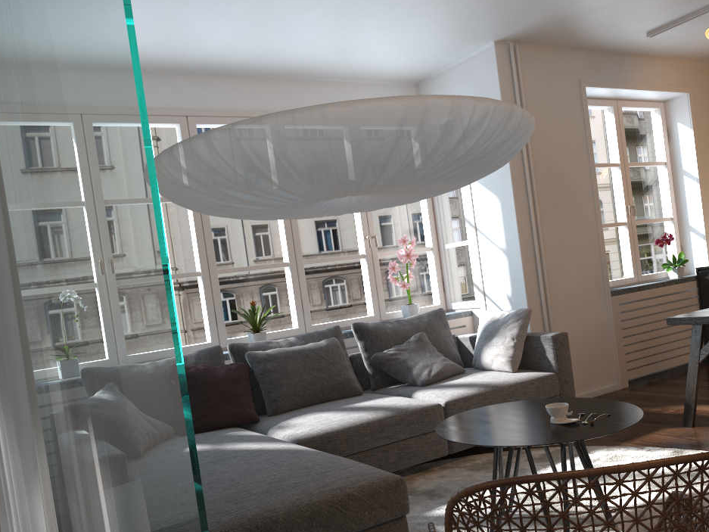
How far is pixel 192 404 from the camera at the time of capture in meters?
3.73

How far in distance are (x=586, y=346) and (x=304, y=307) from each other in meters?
2.27

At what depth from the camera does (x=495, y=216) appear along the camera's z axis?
5.20 meters

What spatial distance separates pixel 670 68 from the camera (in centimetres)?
619

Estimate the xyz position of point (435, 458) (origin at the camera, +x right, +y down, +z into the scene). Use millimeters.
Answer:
(459, 1090, 3729)

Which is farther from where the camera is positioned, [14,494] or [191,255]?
[191,255]

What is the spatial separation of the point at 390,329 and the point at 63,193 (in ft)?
11.9

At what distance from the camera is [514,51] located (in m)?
5.16

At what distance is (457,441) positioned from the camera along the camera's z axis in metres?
2.57

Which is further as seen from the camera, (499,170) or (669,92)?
(669,92)

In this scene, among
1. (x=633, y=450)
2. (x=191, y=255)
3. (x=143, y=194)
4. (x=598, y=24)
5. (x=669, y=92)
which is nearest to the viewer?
(x=143, y=194)

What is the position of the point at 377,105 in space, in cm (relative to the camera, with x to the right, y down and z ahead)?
(6, -45, 193)

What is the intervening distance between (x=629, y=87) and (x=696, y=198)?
1309 mm

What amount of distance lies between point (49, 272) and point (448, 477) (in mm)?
2674

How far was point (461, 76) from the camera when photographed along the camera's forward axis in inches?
212

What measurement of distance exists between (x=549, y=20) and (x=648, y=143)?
50.3m

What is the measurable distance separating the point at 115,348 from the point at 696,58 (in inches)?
261

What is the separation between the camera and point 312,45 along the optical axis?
4.66m

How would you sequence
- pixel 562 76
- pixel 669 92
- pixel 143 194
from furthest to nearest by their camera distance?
pixel 669 92 > pixel 562 76 > pixel 143 194

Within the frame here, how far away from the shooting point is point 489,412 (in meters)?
3.04

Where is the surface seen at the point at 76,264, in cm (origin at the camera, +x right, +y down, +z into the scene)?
(-51, 0, 123)

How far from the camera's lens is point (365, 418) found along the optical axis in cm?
357
